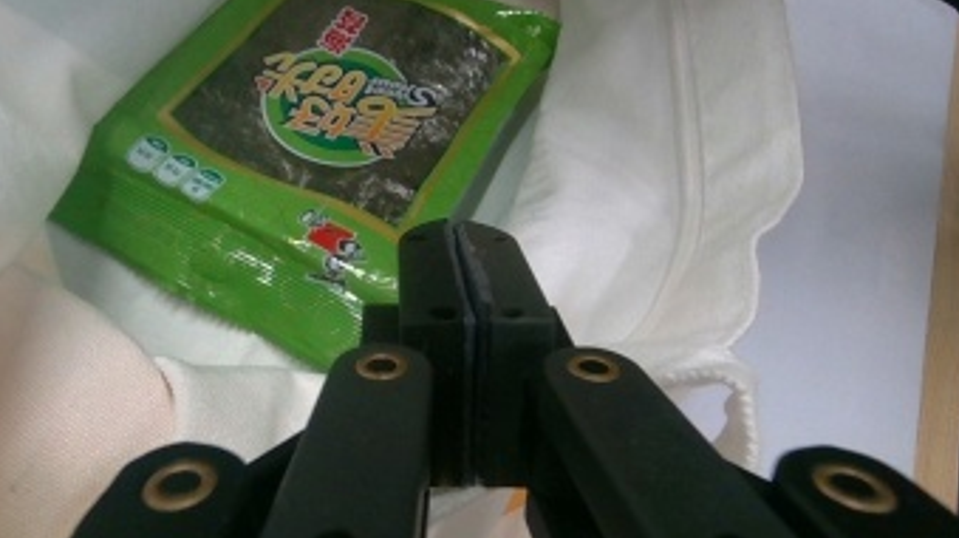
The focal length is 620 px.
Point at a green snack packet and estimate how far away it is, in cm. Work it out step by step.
Location: (306, 137)
Edges: (172, 55), (464, 211)
Span in the image = √((464 - 172)² + (211 - 55)²) = 331 px
Real span ≈ 10.6 cm
Distance from the camera = focal length · real span / span in the image = 620 · 10.6 / 331 = 19.9 cm
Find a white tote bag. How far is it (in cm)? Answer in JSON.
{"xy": [12, 366], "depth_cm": 12.5}
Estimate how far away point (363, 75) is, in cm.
20.8
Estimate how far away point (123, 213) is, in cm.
17.8
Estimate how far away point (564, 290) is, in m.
0.162
